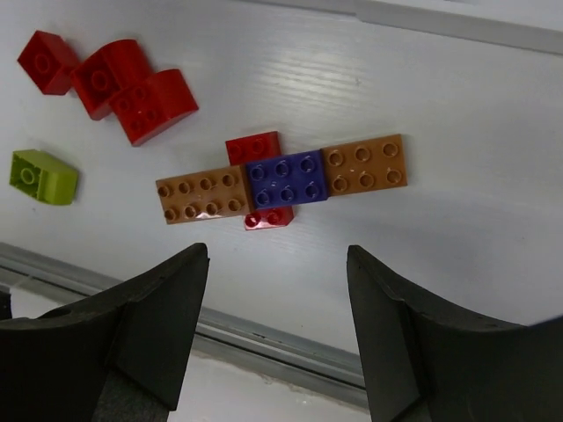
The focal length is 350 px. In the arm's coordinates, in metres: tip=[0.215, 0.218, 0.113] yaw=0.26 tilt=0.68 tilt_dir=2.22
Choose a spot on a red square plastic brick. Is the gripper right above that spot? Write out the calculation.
Red square plastic brick: pixel (47, 59)
Where the gripper would land: (324, 202)
Gap right in the picture: about -0.199 m
Gap up in the picture: about 0.100 m
Picture right, in the arm's axes = (cos(yaw), sin(yaw)) = (cos(0.26), sin(0.26)) = (0.966, 0.257)
Picture up, in the arm's axes = (-sin(yaw), cos(yaw)) = (-0.257, 0.966)
Move = gap right * picture right + gap up * picture up = -0.199 * (0.966, 0.257) + 0.100 * (-0.257, 0.966) = (-0.218, 0.045) m
New position = tip + move = (0.215, 0.218) + (-0.218, 0.045) = (-0.003, 0.263) m
Distance to move = sqrt((-0.218)^2 + 0.045^2) = 0.223 m
Lined up (within 0.02 m)? 0.223 >= 0.02, so no
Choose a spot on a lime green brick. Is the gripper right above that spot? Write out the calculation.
Lime green brick: pixel (40, 175)
Where the gripper would land: (324, 202)
Gap right in the picture: about -0.227 m
Gap up in the picture: about 0.013 m
Picture right, in the arm's axes = (cos(yaw), sin(yaw)) = (cos(0.26), sin(0.26)) = (0.966, 0.257)
Picture up, in the arm's axes = (-sin(yaw), cos(yaw)) = (-0.257, 0.966)
Move = gap right * picture right + gap up * picture up = -0.227 * (0.966, 0.257) + 0.013 * (-0.257, 0.966) = (-0.223, -0.046) m
New position = tip + move = (0.215, 0.218) + (-0.223, -0.046) = (-0.008, 0.172) m
Distance to move = sqrt((-0.223)^2 + (-0.046)^2) = 0.228 m
Lined up (within 0.02 m)? 0.228 >= 0.02, so no
